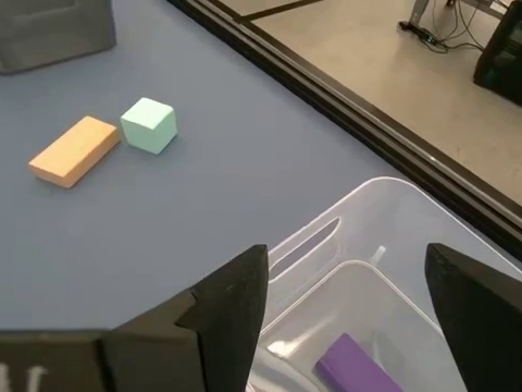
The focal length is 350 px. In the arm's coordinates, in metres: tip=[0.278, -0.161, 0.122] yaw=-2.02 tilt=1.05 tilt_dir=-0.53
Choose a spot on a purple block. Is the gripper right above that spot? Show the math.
Purple block: pixel (349, 371)
Where the gripper would land: (296, 369)
Gap right in the image ≈ 0.029 m
Gap up in the image ≈ -0.004 m
Image right, in the arm's axes = (cos(yaw), sin(yaw)) = (cos(-2.02), sin(-2.02)) = (-0.434, -0.901)
Image up, in the arm's axes = (-sin(yaw), cos(yaw)) = (0.901, -0.434)
Move = gap right × image right + gap up × image up = 0.029 × (-0.434, -0.901) + (-0.004) × (0.901, -0.434) = (-0.016, -0.024) m
Goal = tip + move = (0.278, -0.161) + (-0.016, -0.024) = (0.262, -0.185) m
Distance to move = √((-0.016)² + (-0.024)²) = 0.029 m
Lined up (within 0.02 m)? 0.029 ≥ 0.02, so no
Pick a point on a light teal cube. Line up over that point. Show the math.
Light teal cube: pixel (149, 121)
Where the gripper would land: (296, 369)
Gap right in the image ≈ -0.126 m
Gap up in the image ≈ 0.170 m
Image right, in the arm's axes = (cos(yaw), sin(yaw)) = (cos(-2.02), sin(-2.02)) = (-0.434, -0.901)
Image up, in the arm's axes = (-sin(yaw), cos(yaw)) = (0.901, -0.434)
Move = gap right × image right + gap up × image up = -0.126 × (-0.434, -0.901) + 0.170 × (0.901, -0.434) = (0.208, 0.040) m
Goal = tip + move = (0.278, -0.161) + (0.208, 0.040) = (0.486, -0.121) m
Distance to move = √(0.208² + 0.040²) = 0.212 m
Lined up before moving (within 0.02 m)? 0.212 ≥ 0.02, so no
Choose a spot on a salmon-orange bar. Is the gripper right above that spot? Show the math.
Salmon-orange bar: pixel (62, 163)
Where the gripper would land: (296, 369)
Gap right in the image ≈ -0.177 m
Gap up in the image ≈ 0.125 m
Image right, in the arm's axes = (cos(yaw), sin(yaw)) = (cos(-2.02), sin(-2.02)) = (-0.434, -0.901)
Image up, in the arm's axes = (-sin(yaw), cos(yaw)) = (0.901, -0.434)
Move = gap right × image right + gap up × image up = -0.177 × (-0.434, -0.901) + 0.125 × (0.901, -0.434) = (0.189, 0.105) m
Goal = tip + move = (0.278, -0.161) + (0.189, 0.105) = (0.467, -0.056) m
Distance to move = √(0.189² + 0.105²) = 0.216 m
Lined up (within 0.02 m)? 0.216 ≥ 0.02, so no
